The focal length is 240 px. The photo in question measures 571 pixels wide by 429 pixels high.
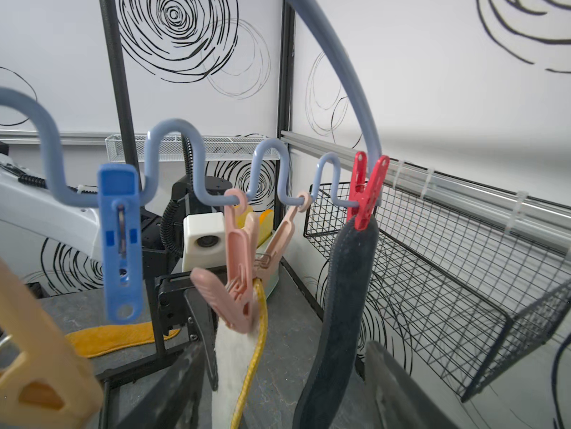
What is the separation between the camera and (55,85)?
56.5 cm

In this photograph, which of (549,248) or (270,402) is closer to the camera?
(549,248)

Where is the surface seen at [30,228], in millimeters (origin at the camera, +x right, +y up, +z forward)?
(-300, -15, 280)

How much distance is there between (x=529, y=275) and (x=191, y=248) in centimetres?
37.1

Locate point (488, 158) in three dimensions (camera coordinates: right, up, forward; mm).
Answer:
(262, 68, 308)

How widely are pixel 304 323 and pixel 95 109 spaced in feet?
2.429

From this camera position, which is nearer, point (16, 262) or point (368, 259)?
point (368, 259)

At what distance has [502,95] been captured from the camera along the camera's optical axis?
28.7 cm

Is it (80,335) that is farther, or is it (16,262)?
(16,262)

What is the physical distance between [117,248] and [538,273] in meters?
0.372

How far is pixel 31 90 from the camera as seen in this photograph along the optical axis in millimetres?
551

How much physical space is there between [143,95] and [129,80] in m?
0.040

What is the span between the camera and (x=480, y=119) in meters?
0.310

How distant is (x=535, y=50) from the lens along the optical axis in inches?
10.10

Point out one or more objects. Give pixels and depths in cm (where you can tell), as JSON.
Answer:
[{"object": "pink peg", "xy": [239, 282]}, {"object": "dark insole", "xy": [346, 297]}, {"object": "red peg", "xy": [365, 193], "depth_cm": 10.6}]

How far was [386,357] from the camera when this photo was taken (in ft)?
0.270

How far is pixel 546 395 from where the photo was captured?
0.291 metres

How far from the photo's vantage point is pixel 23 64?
534 millimetres
